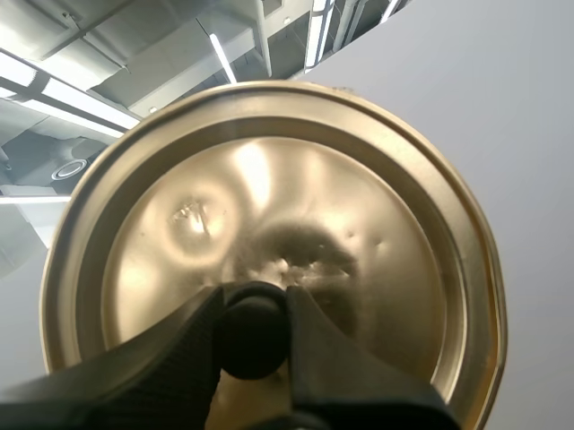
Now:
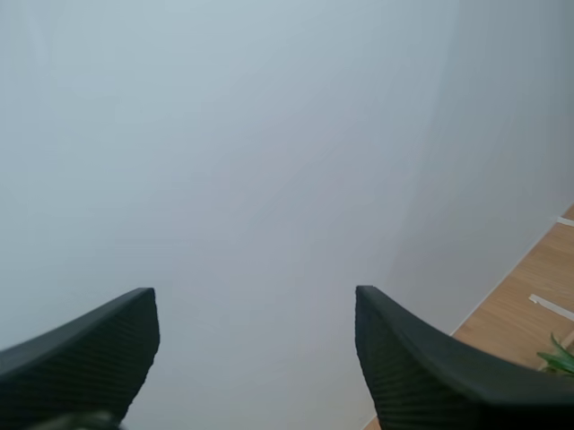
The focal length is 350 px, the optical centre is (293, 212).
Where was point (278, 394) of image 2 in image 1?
out of view
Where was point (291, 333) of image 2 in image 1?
out of view
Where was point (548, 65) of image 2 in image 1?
out of view
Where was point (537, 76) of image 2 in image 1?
out of view
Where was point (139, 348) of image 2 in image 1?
on the gripper
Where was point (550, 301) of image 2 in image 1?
out of view
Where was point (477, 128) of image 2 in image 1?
out of view
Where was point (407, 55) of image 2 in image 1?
out of view
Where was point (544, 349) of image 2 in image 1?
out of view
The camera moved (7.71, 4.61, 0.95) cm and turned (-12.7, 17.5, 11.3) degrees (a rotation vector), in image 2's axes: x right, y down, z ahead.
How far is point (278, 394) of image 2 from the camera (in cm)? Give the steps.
Match in image 1: out of view, so can't triangulate
Depth ≈ 53.3 cm
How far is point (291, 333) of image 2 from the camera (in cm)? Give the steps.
Match in image 1: out of view, so can't triangulate
Depth ≈ 51.2 cm
